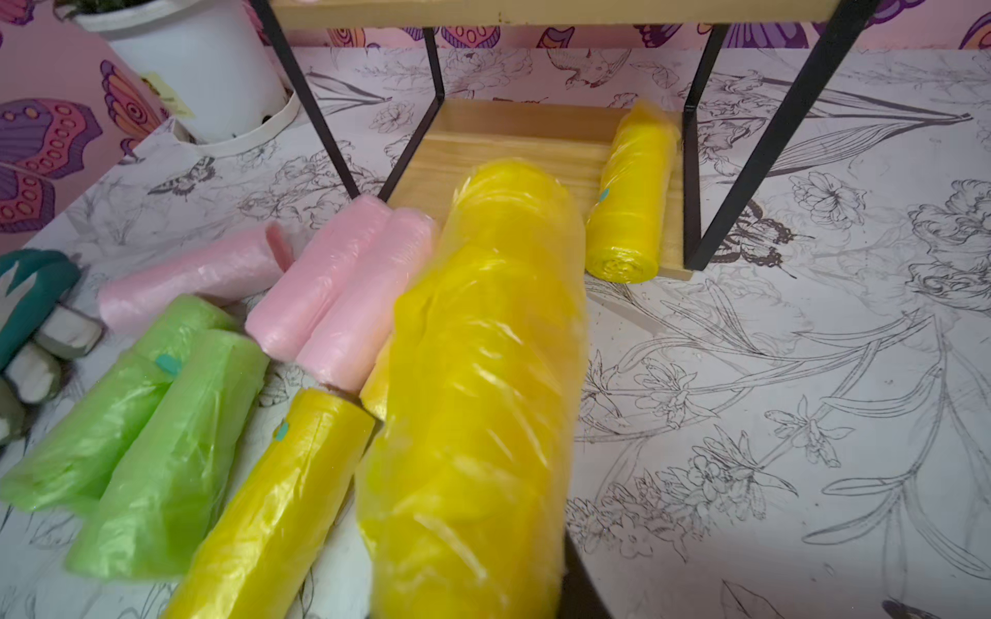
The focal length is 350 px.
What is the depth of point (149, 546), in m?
0.189
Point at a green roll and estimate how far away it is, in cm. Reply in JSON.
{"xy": [146, 530], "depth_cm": 19.0}
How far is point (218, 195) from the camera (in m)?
0.404
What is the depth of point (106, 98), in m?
0.502
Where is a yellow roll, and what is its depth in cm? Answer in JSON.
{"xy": [256, 555], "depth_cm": 17.4}
